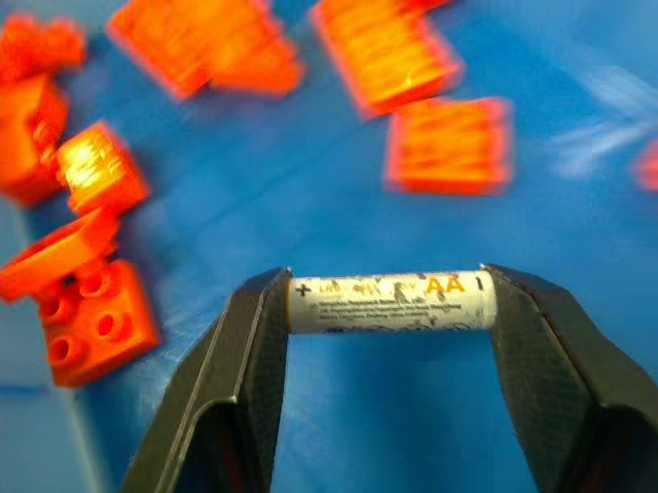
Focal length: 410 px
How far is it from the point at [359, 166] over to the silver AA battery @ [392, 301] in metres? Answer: around 0.075 meters
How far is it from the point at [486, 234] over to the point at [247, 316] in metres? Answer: around 0.092 meters
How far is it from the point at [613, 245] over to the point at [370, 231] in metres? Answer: around 0.077 meters
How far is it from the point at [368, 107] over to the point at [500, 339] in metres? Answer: around 0.108 meters
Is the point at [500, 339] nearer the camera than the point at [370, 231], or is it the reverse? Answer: the point at [500, 339]
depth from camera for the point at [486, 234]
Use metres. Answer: around 0.134 meters
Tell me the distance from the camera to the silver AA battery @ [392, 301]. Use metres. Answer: around 0.094 meters
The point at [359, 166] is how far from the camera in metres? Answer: around 0.155 meters
